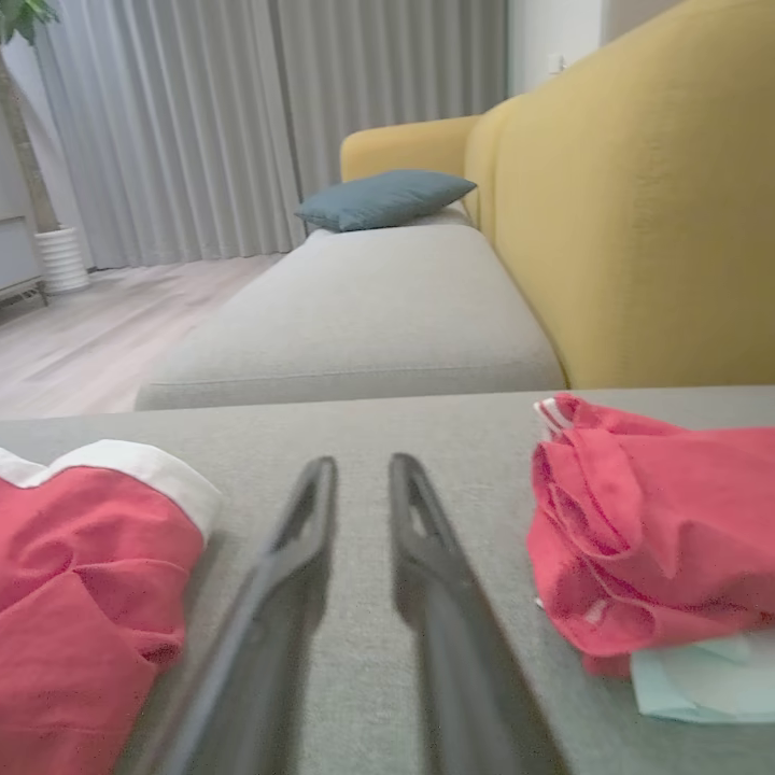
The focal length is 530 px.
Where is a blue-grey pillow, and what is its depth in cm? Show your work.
Position in the image: (372, 202)
Edge pixels: (306, 221), (465, 180)
Apparent size = √((465 - 306)² + (221 - 180)²) = 164 px
True size ≈ 54.9 cm
Distance from the camera = focal length · true size / apparent size = 530 · 54.9 / 164 = 177.4 cm
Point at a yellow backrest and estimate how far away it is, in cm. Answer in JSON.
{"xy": [727, 192], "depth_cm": 45.0}
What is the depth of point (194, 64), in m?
3.35
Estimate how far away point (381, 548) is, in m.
0.27
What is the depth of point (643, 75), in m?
0.47
